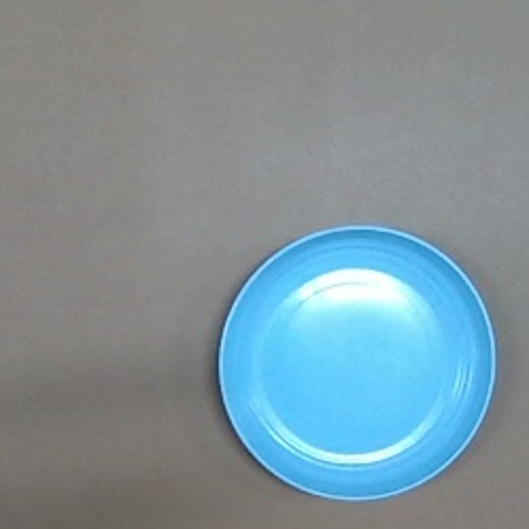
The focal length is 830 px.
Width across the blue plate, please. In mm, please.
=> Approx. 196 mm.
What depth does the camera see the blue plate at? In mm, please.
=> Approx. 604 mm.
